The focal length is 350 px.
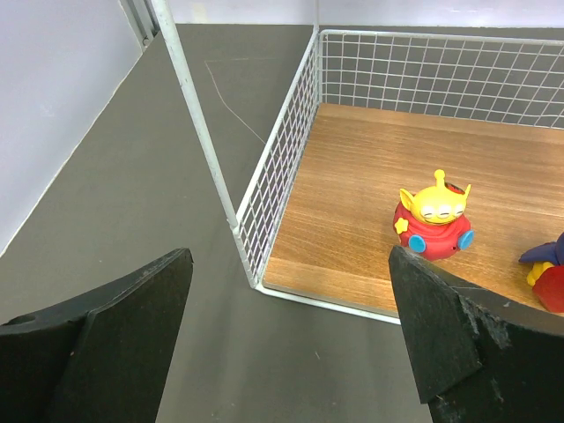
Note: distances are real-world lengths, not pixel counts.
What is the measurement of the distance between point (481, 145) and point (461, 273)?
0.410ft

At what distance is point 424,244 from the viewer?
0.605 ft

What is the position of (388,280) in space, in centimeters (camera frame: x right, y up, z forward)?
(6.7, -4.5, 22.5)

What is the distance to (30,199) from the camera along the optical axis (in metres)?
0.35

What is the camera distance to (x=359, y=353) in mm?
213

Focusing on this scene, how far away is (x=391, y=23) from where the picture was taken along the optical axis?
434 mm

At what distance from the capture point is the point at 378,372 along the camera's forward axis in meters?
0.21

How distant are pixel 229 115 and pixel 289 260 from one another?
0.18 m

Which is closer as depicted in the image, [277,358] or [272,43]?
[277,358]

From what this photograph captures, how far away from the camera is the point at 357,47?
40.1 centimetres

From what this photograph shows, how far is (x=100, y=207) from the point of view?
0.976 feet

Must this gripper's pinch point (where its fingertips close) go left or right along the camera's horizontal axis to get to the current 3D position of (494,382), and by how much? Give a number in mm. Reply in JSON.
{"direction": "right", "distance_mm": 43}

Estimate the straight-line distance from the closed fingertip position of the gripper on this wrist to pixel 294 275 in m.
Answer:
0.09

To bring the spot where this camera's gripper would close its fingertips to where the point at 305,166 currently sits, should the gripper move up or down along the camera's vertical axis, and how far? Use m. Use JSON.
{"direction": "up", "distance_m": 0.058}

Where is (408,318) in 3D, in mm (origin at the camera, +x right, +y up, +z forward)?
(44, -39, 125)

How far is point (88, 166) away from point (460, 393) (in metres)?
0.35

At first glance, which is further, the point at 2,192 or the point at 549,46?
the point at 549,46

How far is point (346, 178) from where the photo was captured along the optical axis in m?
0.28

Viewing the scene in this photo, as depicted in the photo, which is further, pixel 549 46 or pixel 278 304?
pixel 549 46

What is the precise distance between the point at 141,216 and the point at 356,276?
182 millimetres

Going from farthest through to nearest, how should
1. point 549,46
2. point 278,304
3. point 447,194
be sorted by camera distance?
point 549,46
point 278,304
point 447,194

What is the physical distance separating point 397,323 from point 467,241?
0.07 meters

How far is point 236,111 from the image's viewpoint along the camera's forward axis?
35.5 centimetres

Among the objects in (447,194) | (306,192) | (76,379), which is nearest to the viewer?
(76,379)

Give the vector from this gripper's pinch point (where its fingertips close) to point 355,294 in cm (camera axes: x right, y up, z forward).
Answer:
(4.4, -3.4, 7.4)

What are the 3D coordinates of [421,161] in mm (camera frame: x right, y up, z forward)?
(111, 41, 281)

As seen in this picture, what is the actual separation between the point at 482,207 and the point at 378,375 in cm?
14.3
